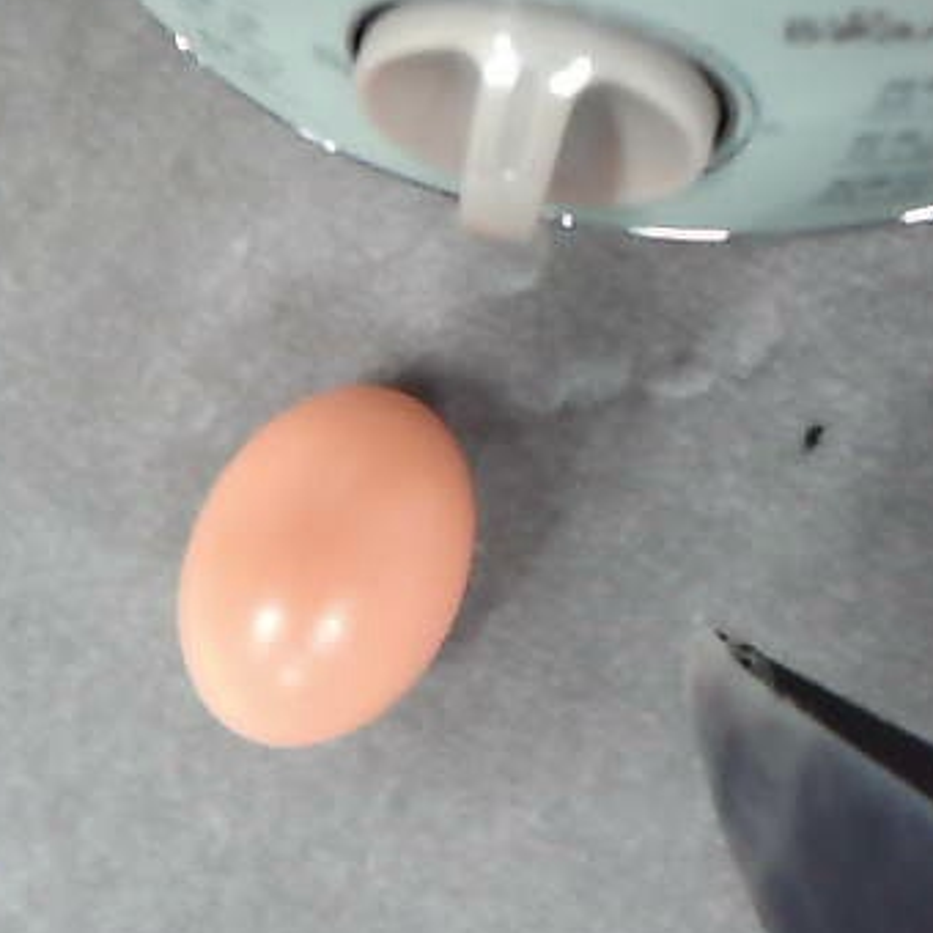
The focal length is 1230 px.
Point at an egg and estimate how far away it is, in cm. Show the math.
Position in the image: (327, 569)
Edges: (242, 736), (412, 398)
Apparent size = sqrt((412 - 242)^2 + (736 - 398)^2) = 378 px
Actual size: about 5.8 cm
Depth = focal length * actual size / apparent size = 1230 * 5.8 / 378 = 18.9 cm
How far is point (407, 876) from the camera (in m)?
0.209
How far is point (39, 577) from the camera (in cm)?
22.9
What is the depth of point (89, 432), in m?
0.229
